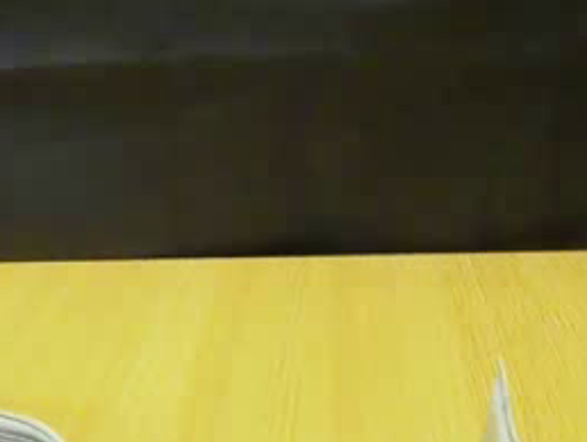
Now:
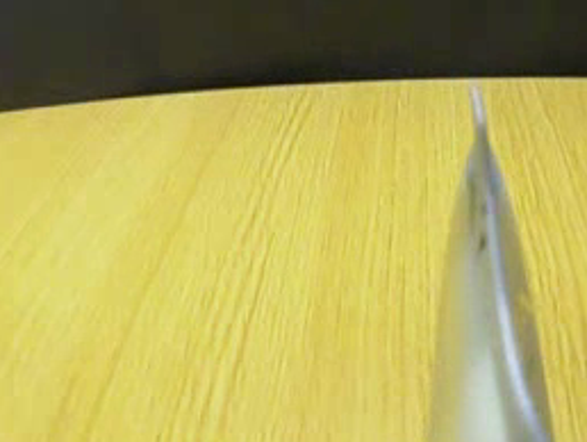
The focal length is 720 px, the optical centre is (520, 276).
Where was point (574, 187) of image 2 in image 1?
[497, 337]
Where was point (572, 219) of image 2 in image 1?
[499, 358]
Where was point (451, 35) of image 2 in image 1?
[411, 219]
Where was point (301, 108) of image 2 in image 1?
[303, 273]
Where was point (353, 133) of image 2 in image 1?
[344, 295]
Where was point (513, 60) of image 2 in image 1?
[455, 237]
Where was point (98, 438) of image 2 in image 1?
out of view
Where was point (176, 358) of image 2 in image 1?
out of view
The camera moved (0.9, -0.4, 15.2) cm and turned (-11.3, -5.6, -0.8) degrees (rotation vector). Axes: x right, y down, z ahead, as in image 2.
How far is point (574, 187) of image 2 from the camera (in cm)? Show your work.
In image 1: (497, 337)
Lens distortion: too large to triangulate
Estimated depth ≈ 31.4 cm
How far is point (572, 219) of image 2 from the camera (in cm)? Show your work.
In image 1: (499, 358)
Lens distortion: too large to triangulate
Estimated depth ≈ 29.4 cm
